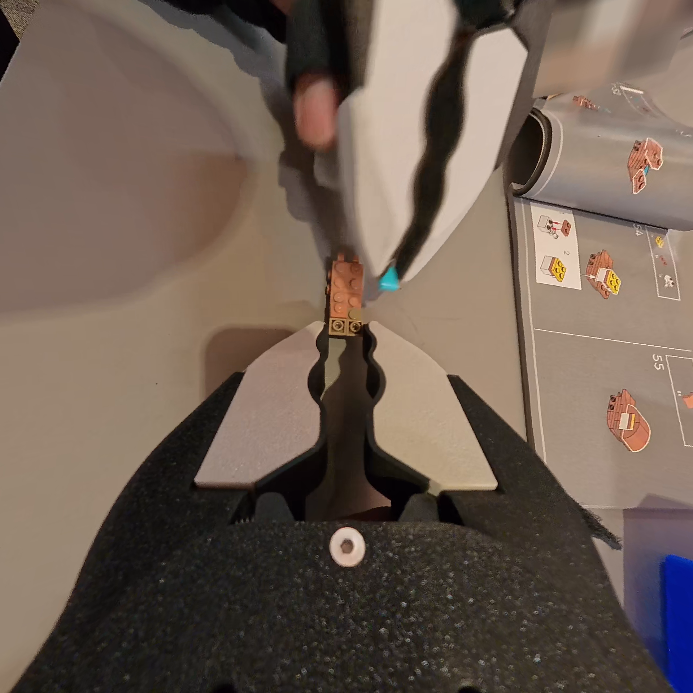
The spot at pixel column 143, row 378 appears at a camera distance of 5.2in.
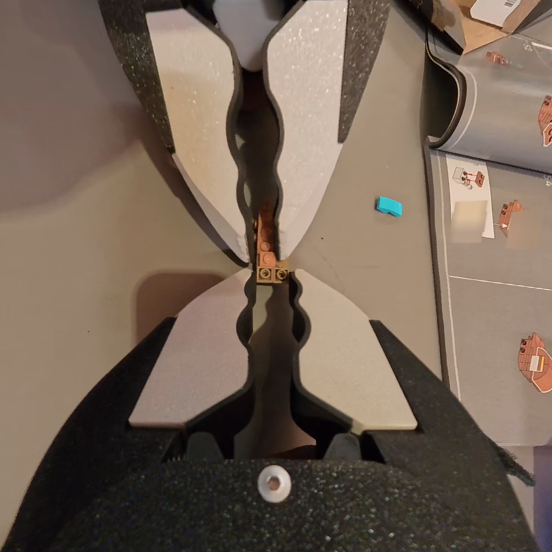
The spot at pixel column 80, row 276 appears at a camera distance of 5.3in.
